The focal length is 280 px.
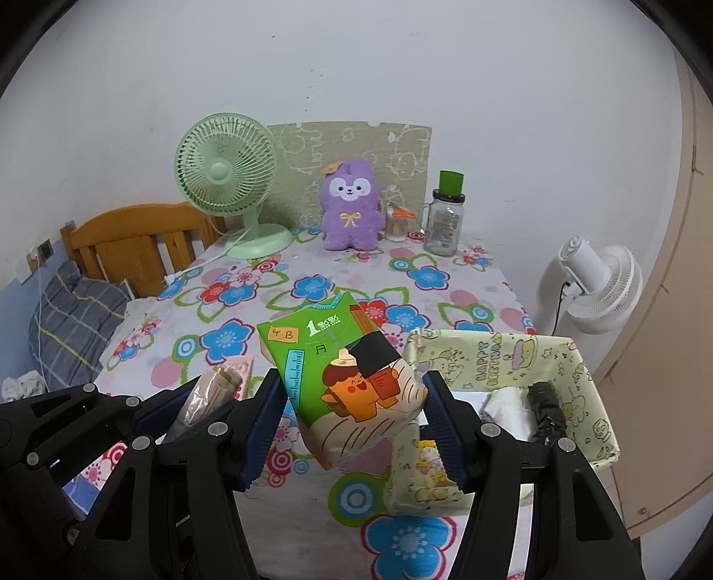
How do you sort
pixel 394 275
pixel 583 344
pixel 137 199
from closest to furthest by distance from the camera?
pixel 394 275 → pixel 137 199 → pixel 583 344

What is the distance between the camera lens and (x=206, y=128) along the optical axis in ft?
1.221

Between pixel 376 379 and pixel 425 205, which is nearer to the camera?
pixel 376 379

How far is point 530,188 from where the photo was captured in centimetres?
59.2

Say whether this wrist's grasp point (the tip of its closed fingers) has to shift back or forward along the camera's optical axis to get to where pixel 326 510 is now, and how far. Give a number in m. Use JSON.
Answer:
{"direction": "forward", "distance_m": 0.071}

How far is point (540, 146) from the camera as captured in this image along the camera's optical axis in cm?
51.4

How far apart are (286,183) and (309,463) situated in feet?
2.114

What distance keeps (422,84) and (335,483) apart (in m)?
0.755

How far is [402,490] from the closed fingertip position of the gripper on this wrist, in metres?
0.094

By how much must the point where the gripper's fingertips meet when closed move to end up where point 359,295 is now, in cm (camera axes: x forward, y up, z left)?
(34.0, 5.5, -0.8)

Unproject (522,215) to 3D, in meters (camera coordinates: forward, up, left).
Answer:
(0.642, 0.255, -0.477)

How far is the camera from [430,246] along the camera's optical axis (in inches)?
23.17

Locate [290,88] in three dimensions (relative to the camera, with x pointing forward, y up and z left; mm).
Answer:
(497, 526, 155)

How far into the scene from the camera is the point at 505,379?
0.885 feet

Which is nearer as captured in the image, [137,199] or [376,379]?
[376,379]

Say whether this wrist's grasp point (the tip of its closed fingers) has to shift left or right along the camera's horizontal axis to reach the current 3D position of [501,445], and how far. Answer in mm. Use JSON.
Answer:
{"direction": "right", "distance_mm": 42}

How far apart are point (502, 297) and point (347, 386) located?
464 millimetres

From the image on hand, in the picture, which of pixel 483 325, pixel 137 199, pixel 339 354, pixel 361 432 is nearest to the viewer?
pixel 361 432

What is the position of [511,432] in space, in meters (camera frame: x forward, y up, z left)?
(0.223, -0.127, -0.158)

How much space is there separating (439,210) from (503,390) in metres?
0.405

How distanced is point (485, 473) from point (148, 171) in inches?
39.28

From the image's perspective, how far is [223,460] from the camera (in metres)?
0.063

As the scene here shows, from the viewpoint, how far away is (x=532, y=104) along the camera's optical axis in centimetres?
44.8

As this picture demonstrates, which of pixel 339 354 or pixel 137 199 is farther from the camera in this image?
pixel 137 199

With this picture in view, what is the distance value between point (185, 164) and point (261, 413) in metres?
0.539

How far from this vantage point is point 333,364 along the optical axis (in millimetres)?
110

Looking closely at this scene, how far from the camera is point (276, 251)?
602 mm
